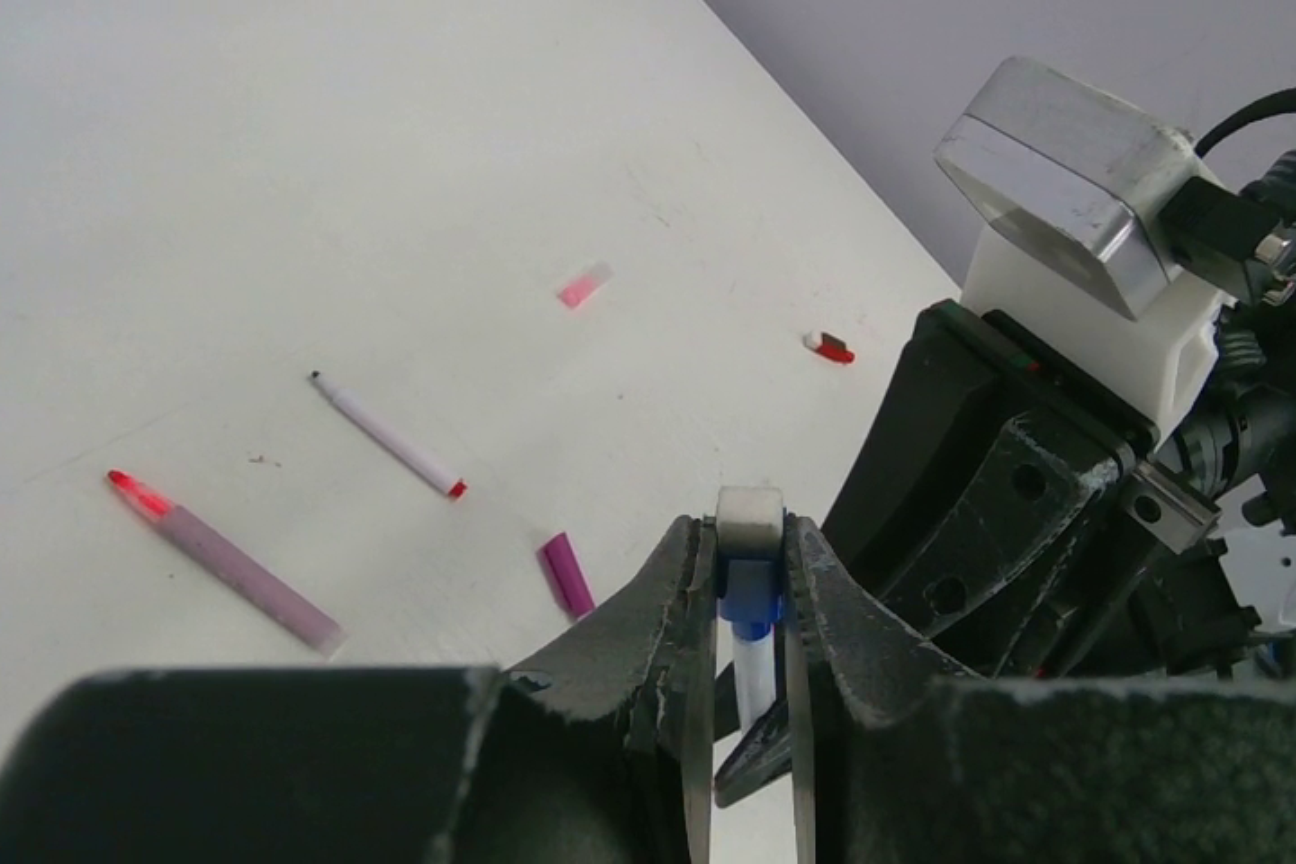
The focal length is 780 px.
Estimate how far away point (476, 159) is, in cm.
48.2
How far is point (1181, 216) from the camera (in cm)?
12.8
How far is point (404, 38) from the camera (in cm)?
49.6
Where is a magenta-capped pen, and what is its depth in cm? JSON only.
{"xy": [191, 535], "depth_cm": 29.5}
